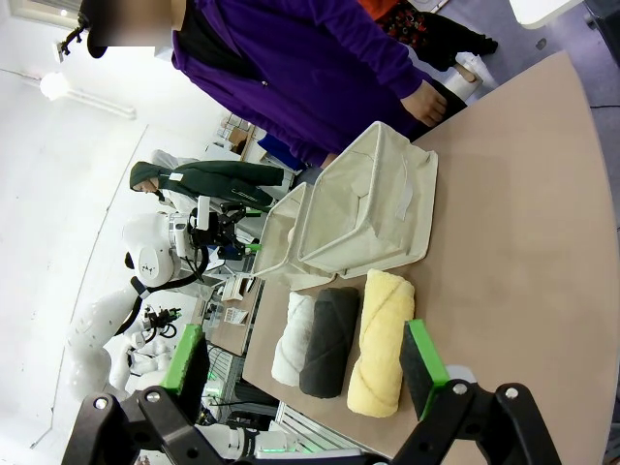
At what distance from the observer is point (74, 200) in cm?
469.1

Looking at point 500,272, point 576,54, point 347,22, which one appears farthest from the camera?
point 576,54

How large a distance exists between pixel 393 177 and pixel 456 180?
10.7 cm

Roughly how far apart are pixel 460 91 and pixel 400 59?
1.348 meters

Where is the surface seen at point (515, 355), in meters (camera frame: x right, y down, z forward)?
(0.237, 0.132, 0.343)

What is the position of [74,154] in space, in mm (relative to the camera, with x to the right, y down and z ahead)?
(-3876, -1406, 4721)

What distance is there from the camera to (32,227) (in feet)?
13.909

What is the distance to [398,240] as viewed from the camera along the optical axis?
21.69 inches

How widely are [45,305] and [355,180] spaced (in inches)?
210.60

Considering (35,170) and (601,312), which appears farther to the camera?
(35,170)

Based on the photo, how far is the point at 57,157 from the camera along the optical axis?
14.988 feet

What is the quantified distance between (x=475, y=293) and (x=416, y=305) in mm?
118

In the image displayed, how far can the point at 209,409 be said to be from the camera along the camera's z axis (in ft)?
6.368

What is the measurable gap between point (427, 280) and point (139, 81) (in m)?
4.932

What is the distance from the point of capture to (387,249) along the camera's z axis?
1.843ft

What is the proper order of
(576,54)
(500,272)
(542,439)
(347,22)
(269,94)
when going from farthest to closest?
(576,54) → (269,94) → (347,22) → (500,272) → (542,439)

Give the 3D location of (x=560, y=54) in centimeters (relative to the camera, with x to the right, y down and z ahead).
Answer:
(38.4, -28.6, 38.7)

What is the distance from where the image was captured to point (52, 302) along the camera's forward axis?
419.5 cm

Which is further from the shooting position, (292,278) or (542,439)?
(292,278)

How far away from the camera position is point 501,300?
39.3 centimetres

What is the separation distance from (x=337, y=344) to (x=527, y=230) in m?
0.398

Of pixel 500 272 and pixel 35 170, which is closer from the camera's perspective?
pixel 500 272

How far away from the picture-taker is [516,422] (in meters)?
0.075
